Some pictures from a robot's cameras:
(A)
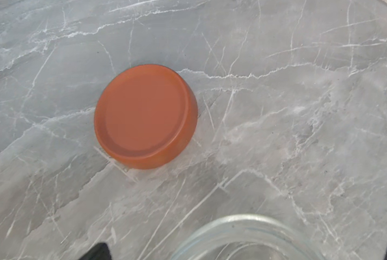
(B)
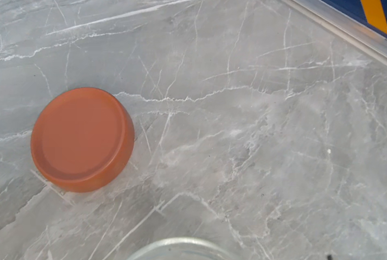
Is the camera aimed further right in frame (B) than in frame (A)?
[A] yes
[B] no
A
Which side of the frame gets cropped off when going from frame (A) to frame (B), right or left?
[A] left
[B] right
A
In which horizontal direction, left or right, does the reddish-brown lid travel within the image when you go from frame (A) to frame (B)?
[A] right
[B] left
B
